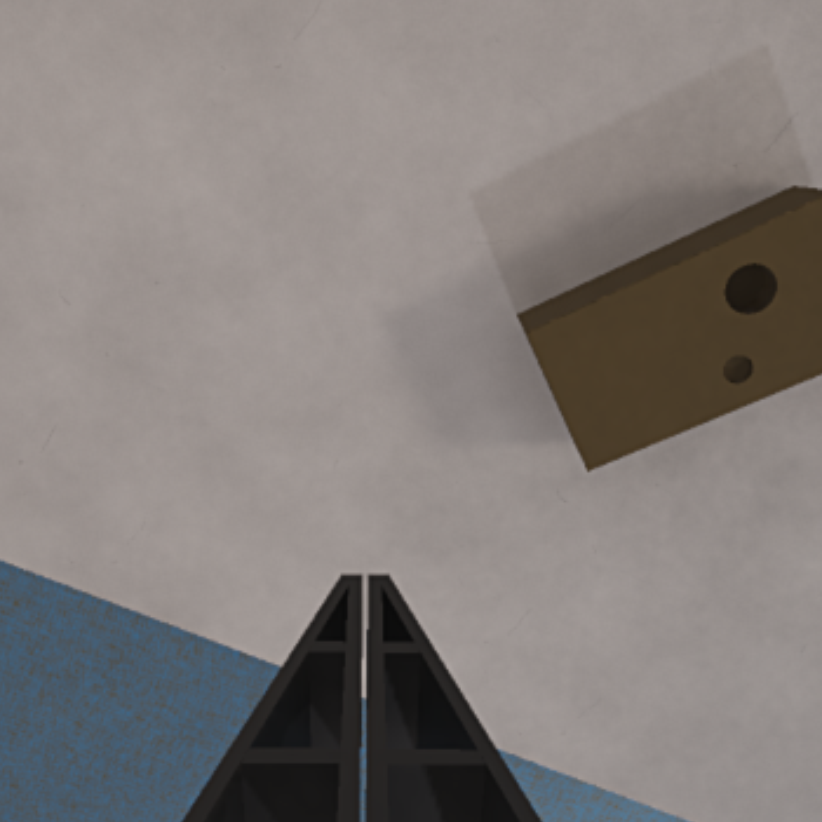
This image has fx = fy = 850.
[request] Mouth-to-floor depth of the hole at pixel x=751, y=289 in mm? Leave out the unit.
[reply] 13
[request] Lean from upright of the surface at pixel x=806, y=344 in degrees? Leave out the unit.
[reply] 90
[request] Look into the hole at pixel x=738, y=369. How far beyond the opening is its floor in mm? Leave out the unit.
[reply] 4
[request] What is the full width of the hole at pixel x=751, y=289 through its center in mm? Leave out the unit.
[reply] 17
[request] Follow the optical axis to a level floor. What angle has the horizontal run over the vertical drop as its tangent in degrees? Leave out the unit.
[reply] 17
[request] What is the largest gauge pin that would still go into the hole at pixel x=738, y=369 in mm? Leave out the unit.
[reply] 10
